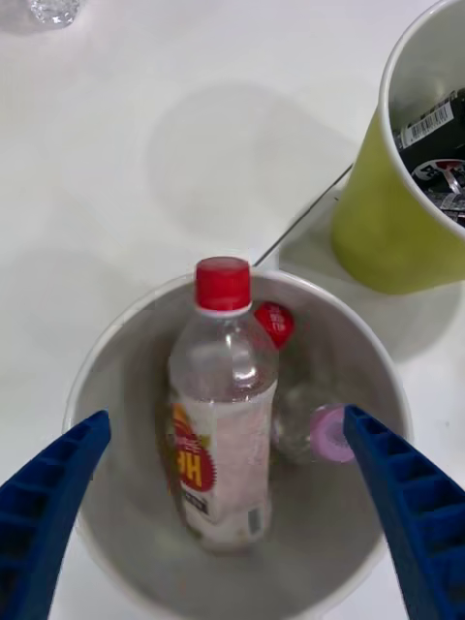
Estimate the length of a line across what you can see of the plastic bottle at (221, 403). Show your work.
Actual size ≈ 6.3 cm
Edge pixels: (170, 401), (271, 405)
Apparent size = √((271 − 170)² + (405 − 401)²) = 101 px
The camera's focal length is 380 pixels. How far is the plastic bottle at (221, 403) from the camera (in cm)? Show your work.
Depth = focal length × actual size / apparent size = 380 × 6.3 / 101 = 23.7 cm
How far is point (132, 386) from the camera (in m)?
0.289
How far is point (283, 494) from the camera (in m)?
0.302
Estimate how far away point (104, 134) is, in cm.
50.2
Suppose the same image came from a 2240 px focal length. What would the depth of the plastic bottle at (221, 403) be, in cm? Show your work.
Depth = focal length × actual size / apparent size = 2240 × 6.3 / 101 = 139.7 cm
